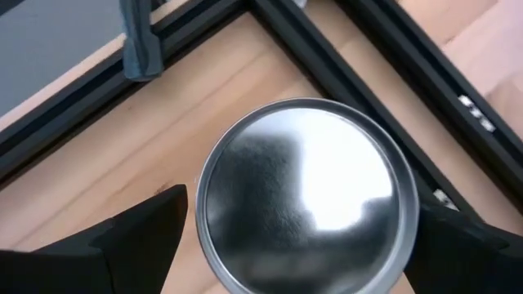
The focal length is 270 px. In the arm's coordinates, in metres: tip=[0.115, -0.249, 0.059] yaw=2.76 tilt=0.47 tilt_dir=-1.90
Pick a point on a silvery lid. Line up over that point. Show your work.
Silvery lid: pixel (306, 192)
Going straight down, the gripper lands at: (286, 194)
Offset right in the image ~ 0.006 m
Offset up in the image ~ 0.002 m
Image right, in the arm's axes = (cos(yaw), sin(yaw)) = (cos(2.76), sin(2.76)) = (-0.928, 0.372)
Image up, in the arm's axes = (-sin(yaw), cos(yaw)) = (-0.372, -0.928)
Move = offset right * image right + offset up * image up = 0.006 * (-0.928, 0.372) + 0.002 * (-0.372, -0.928) = (-0.006, 0.000) m
Target = tip + move = (0.115, -0.249) + (-0.006, 0.000) = (0.109, -0.249) m
Distance to move = sqrt((-0.006)**2 + 0.000**2) = 0.006 m
Lined up before the move (within 0.02 m)? 0.006 < 0.02, so yes
